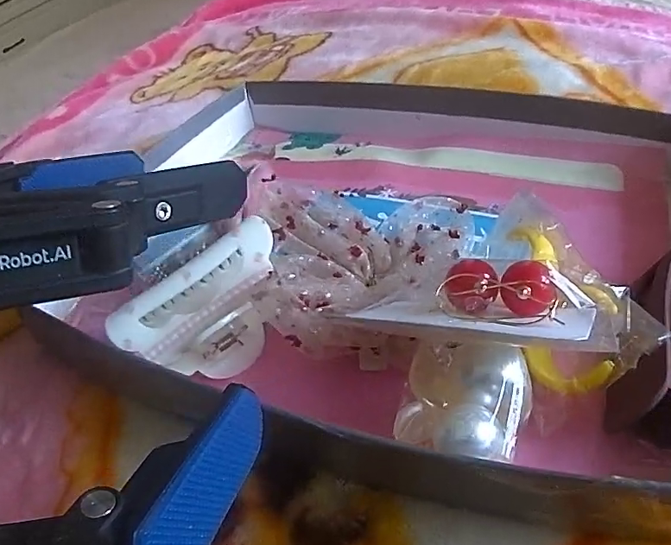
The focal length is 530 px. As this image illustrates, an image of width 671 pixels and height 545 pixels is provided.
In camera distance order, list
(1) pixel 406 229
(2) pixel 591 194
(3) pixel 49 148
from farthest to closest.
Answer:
1. (3) pixel 49 148
2. (2) pixel 591 194
3. (1) pixel 406 229

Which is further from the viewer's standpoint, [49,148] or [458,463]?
[49,148]

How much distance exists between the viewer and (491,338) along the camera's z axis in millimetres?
143

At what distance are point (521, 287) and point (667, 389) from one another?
5.5cm

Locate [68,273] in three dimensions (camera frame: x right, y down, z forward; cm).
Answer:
(-6.9, 0.1, 12.3)

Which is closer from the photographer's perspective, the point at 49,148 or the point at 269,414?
the point at 269,414

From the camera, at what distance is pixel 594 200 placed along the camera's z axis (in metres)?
0.25

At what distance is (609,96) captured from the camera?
36.0cm

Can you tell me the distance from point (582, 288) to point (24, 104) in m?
0.84

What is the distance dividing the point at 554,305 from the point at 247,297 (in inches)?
4.28

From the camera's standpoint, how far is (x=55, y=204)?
4.56 inches

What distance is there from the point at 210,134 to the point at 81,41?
890mm

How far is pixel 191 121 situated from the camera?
0.33m

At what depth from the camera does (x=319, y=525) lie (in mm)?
156

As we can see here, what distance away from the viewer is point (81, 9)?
216.7 centimetres

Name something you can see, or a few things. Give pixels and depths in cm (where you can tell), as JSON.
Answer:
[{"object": "brown clip", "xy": [648, 380], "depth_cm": 13.7}, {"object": "pearl packet", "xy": [476, 406], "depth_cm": 14.3}, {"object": "sheer spotted bow", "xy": [338, 268], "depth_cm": 19.1}, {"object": "card", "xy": [502, 285], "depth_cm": 15.1}, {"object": "yellow ring", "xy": [579, 371]}]

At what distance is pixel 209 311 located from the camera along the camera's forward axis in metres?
0.19

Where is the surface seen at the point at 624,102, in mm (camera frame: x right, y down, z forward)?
(219, -134, 352)
